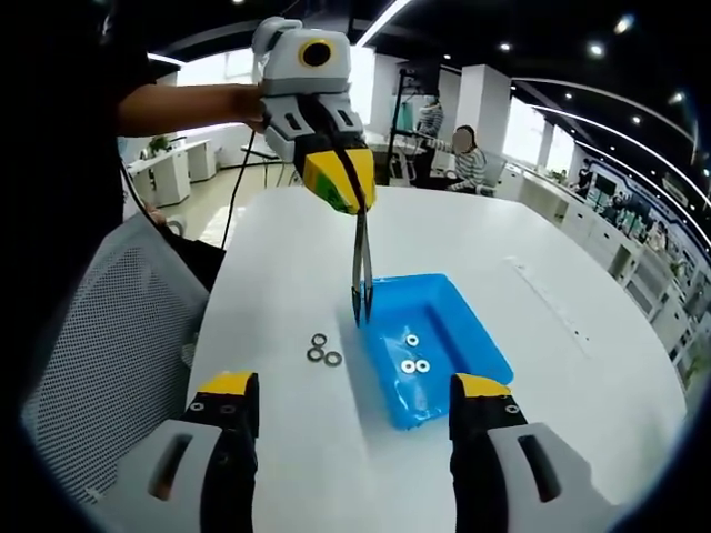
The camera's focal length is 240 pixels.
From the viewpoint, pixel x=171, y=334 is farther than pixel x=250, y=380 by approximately 8.5 cm.
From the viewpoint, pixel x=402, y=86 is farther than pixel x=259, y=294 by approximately 113.7 cm.
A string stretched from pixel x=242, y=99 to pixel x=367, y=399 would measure 34.4 cm.
